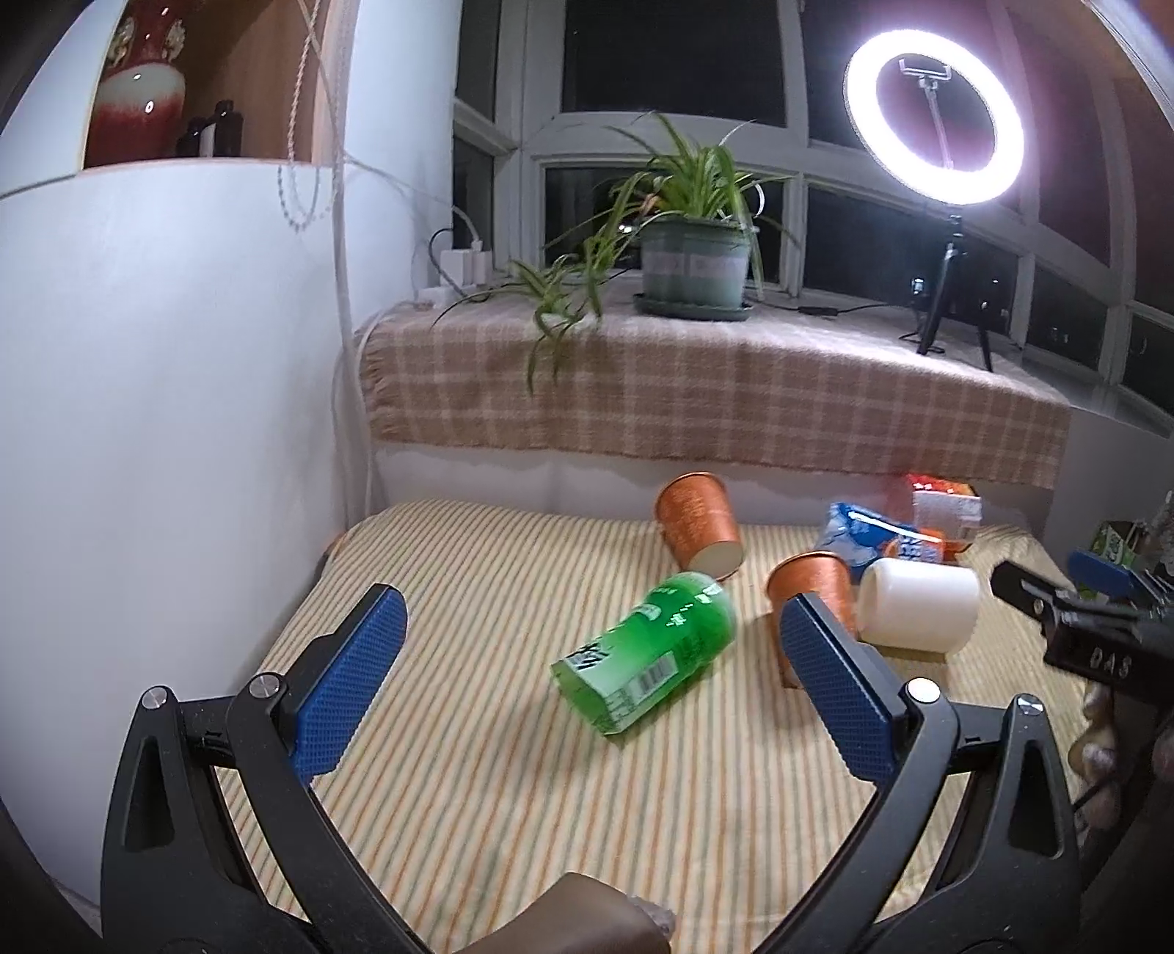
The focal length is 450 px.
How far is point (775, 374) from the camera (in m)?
0.405
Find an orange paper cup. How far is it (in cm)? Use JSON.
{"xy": [695, 514], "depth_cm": 38.1}
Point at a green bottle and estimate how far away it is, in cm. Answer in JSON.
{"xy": [625, 671], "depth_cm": 23.6}
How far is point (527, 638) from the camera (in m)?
0.323
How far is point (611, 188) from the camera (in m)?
1.009
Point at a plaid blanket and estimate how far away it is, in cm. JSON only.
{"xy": [797, 392], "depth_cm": 40.8}
